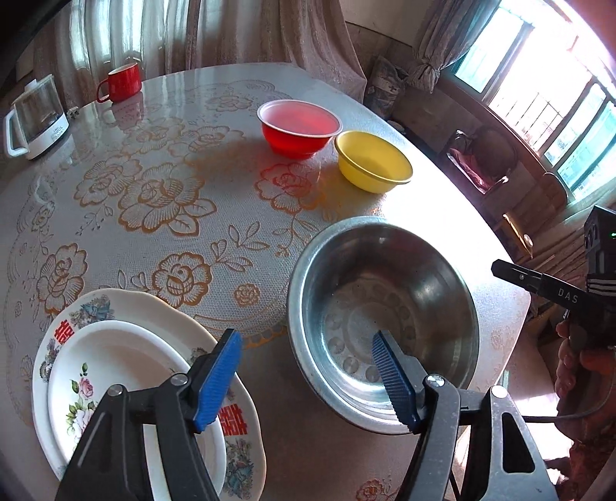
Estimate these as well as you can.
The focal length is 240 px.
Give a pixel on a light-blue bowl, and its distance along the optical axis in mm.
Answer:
I don't see any light-blue bowl in this image.
How far is it from the surface at (464, 233) over to the yellow bowl at pixel (372, 162) in mm?
Answer:
approximately 188 mm
farther from camera: the surface at (227, 426) than the surface at (238, 226)? Yes or no?
Answer:
no
Which sits further from the lens, the steel bowl at pixel (424, 270) or the surface at (291, 303)?
Answer:
the steel bowl at pixel (424, 270)
Point to a small white floral plate, then give the depth in mm.
Answer:
(116, 358), 123 mm
